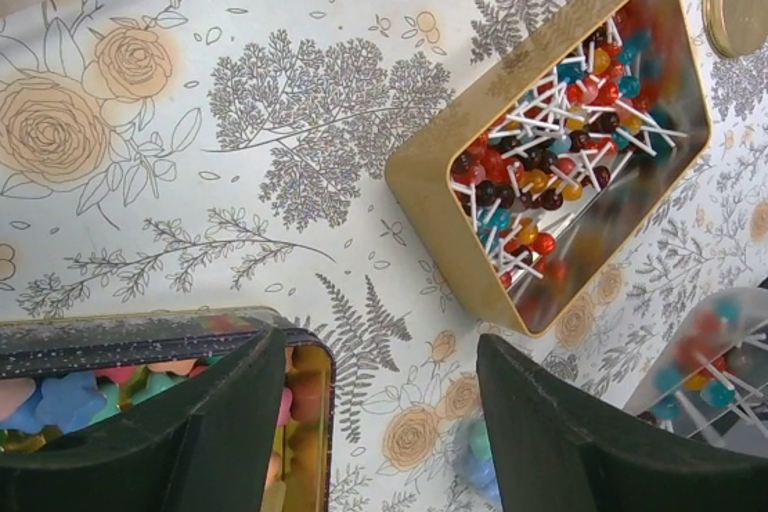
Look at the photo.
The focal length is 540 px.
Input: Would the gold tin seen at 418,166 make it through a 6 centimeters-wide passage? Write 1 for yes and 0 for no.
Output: 0
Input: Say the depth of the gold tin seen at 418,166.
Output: That's 25.2 centimeters.
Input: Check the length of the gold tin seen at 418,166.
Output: Best guess, 20.0 centimeters.
